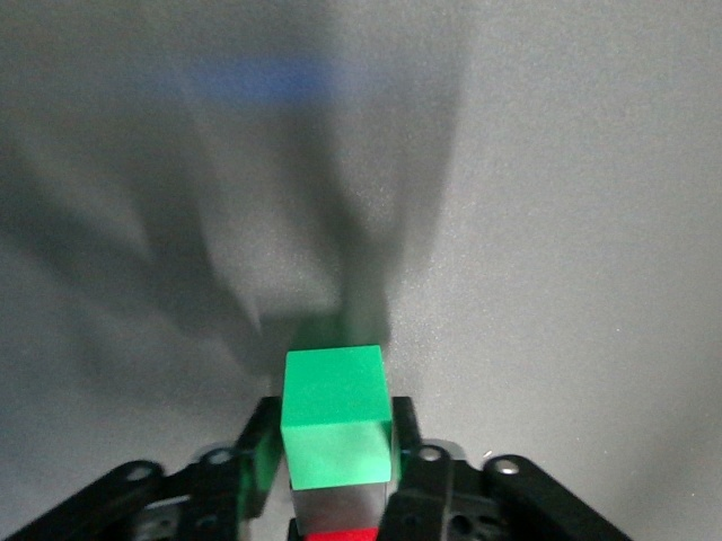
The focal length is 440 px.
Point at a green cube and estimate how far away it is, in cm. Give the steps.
Position in the image: (336, 405)
Edges: (331, 349), (340, 485)
Apparent size = √((340 - 331)² + (485 - 349)²) = 136 px
Physical size ≈ 4.5 cm
Distance = focal length · physical size / apparent size = 440 · 4.5 / 136 = 14.6 cm
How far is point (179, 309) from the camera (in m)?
0.147
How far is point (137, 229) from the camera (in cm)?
12.8
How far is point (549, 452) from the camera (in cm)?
22.0
